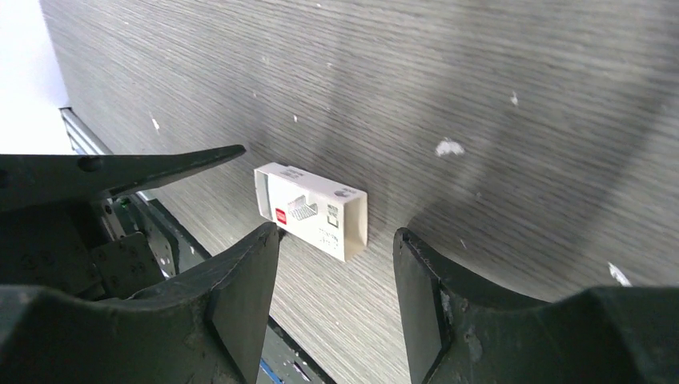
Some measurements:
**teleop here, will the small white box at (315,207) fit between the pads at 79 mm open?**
Yes.

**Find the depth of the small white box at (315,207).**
161 mm.

